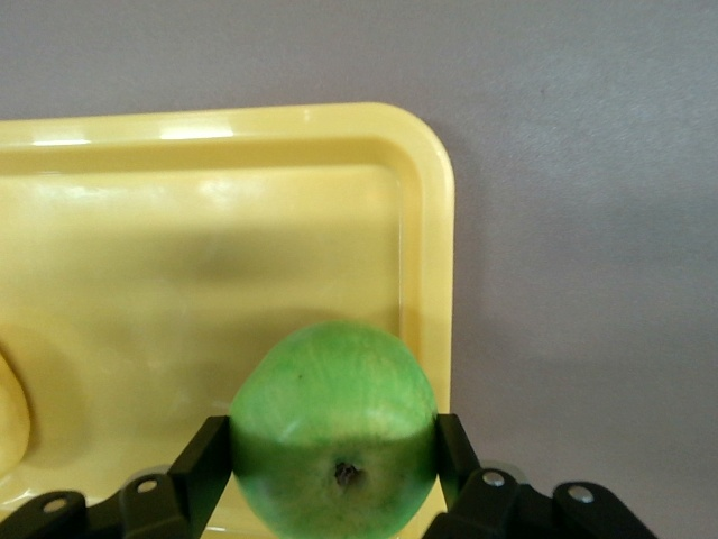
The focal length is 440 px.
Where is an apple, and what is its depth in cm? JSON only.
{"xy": [332, 418], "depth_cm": 12.8}
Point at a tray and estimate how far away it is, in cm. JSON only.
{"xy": [175, 240], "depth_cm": 23.0}
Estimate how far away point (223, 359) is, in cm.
23.9
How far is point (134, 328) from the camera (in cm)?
24.4
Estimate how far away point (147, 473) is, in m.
0.113
